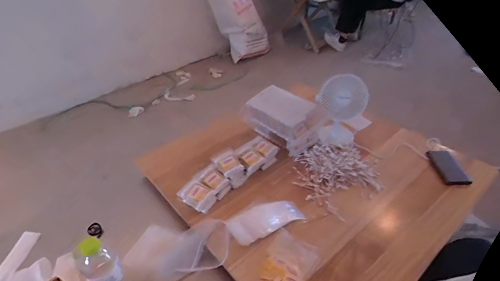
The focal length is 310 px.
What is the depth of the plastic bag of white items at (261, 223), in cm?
76.0
